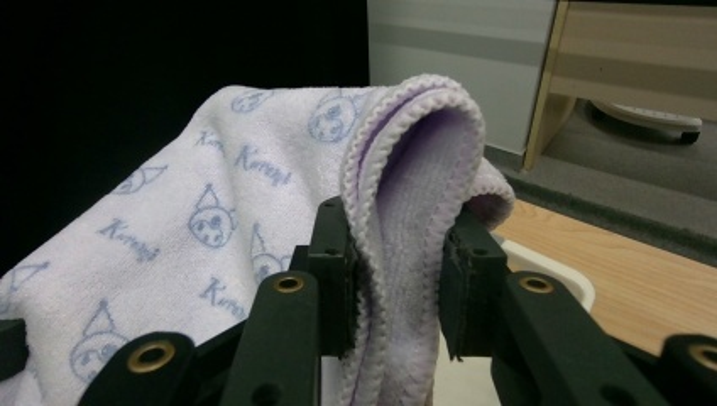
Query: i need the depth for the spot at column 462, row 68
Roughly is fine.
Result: 132 cm.
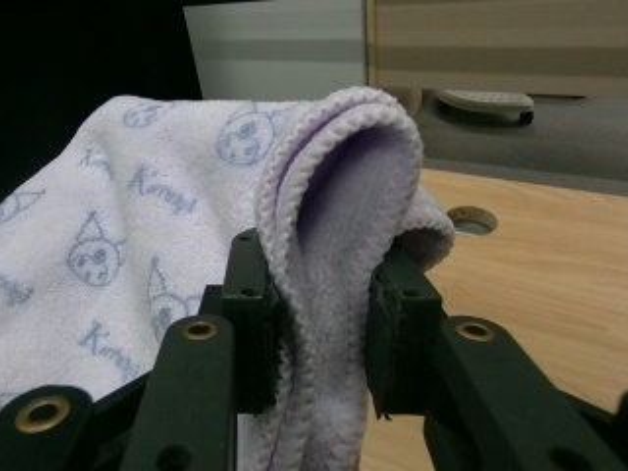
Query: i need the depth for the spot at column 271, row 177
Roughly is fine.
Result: 9 cm.
